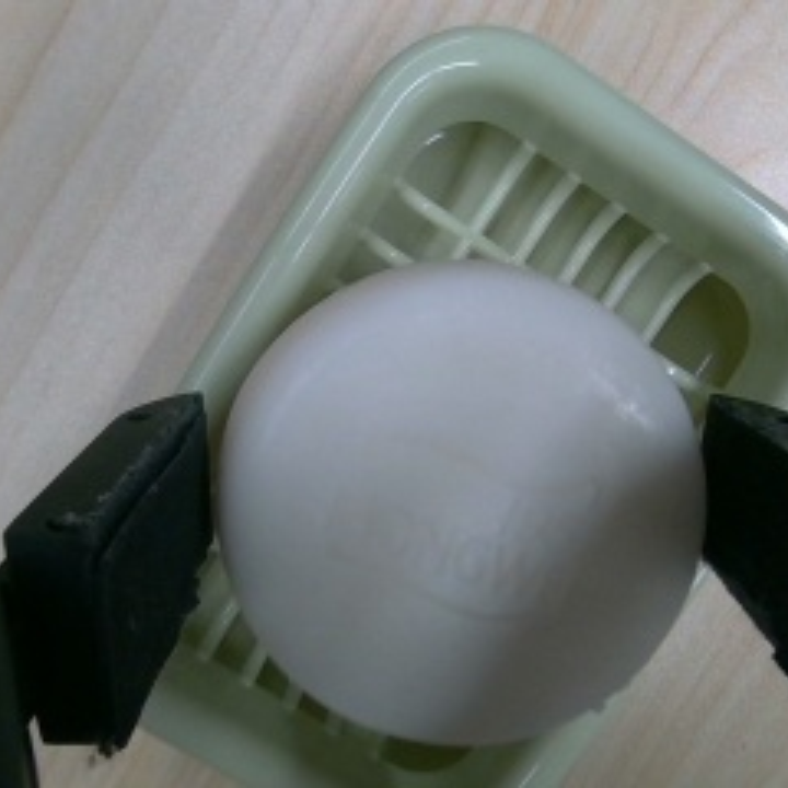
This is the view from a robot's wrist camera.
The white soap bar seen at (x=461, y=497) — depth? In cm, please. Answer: 8.0cm
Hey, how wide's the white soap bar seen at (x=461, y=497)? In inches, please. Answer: 2.2in
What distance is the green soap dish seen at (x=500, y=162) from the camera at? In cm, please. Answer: 12.5cm
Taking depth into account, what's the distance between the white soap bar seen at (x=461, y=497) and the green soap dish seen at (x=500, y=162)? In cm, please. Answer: 7.0cm
